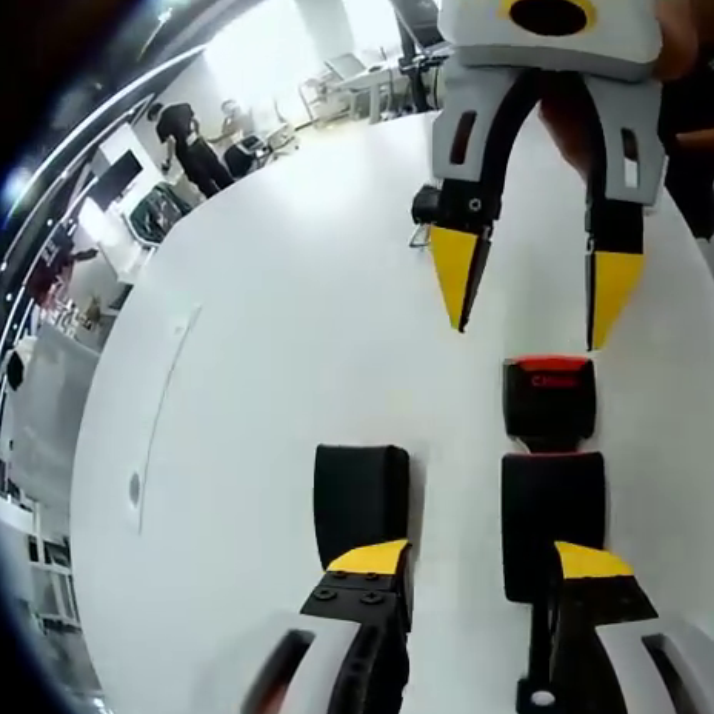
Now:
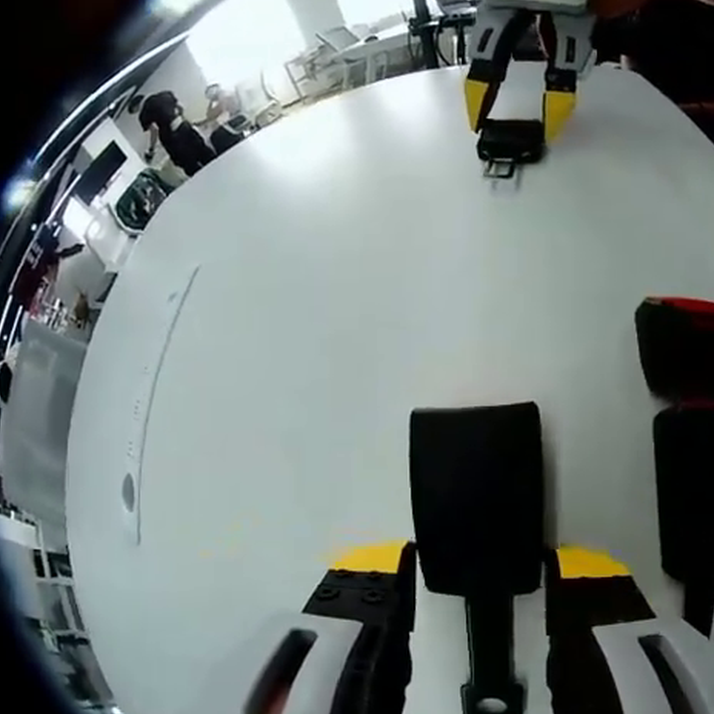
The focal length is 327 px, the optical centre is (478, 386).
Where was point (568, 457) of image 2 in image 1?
[450, 484]
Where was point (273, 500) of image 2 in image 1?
[245, 498]
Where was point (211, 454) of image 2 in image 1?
[204, 459]
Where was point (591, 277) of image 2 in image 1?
[495, 333]
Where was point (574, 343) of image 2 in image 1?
[468, 392]
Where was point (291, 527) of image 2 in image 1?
[256, 518]
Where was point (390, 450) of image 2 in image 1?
hidden
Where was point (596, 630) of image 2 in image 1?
on the gripper
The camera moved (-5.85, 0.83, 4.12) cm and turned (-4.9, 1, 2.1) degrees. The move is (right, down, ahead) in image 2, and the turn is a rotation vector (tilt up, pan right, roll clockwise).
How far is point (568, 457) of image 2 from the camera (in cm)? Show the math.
In image 1: (450, 484)
Lens distortion: small
Without the rotation = (450, 484) rotated by (4.9, -1, -2.1) degrees = (448, 455)
Shift in x = 448 - 568 = -120 px
Pixels from centre = 448 - 478 = -30 px
Depth = (focal length * move right - pixels from centre * move ahead) / shift = (327 * (-5.85) - (-30) * 4.12) / (-120) = (-1912.95 - (-123.6)) / (-120) = -1789.35 / (-120) = 14.9 cm
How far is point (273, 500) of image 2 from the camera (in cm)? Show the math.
In image 1: (245, 498)
Lens distortion: too large to triangulate
Estimated depth ≈ 15.6 cm
